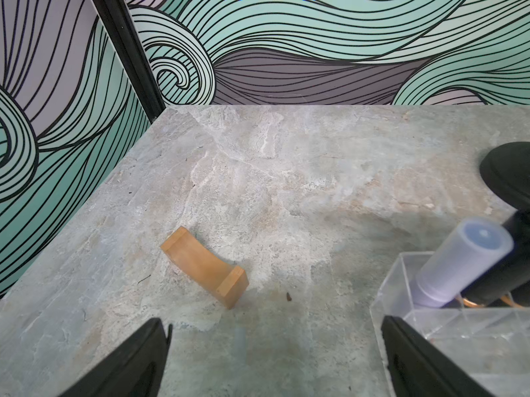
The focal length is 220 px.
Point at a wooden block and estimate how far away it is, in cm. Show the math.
Pixel: (221, 277)
Opposite edges: (171, 235), (242, 294)
Apparent span = sqrt((242 - 171)**2 + (294 - 235)**2) = 92 px
Real span ~ 7.8 cm
Distance from the camera = focal length * real span / apparent span = 220 * 7.8 / 92 = 18.7 cm
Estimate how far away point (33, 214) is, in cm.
25.8
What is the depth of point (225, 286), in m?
0.164
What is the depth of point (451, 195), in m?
0.239
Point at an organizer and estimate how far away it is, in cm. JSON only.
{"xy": [526, 350], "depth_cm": 14.8}
